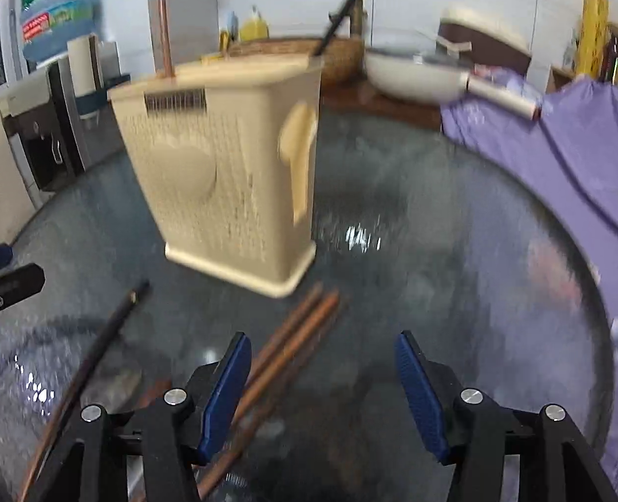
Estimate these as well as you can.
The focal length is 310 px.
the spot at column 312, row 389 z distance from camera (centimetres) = 17
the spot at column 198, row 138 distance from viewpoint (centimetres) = 16
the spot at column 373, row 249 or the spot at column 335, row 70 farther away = spot at column 335, row 70
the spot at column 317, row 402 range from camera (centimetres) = 17
